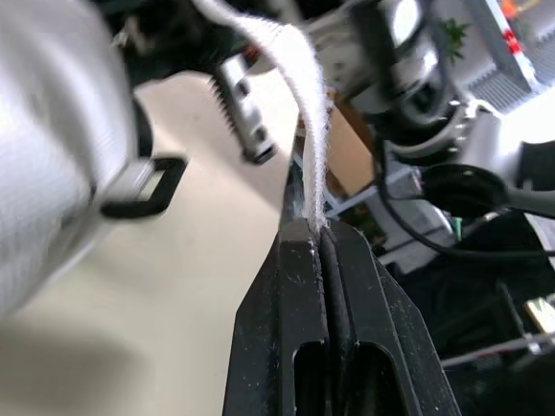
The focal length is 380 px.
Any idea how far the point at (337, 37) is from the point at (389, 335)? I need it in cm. Close to 16.1 centimeters.
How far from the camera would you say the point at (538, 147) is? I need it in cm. Approximately 27.1 centimeters.
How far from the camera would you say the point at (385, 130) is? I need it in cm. Estimated at 25.9 centimeters.
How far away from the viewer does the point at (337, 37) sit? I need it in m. The depth is 0.182 meters.
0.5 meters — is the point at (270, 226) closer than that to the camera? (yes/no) yes
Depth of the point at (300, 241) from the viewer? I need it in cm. I'd estimate 7.8 centimeters.
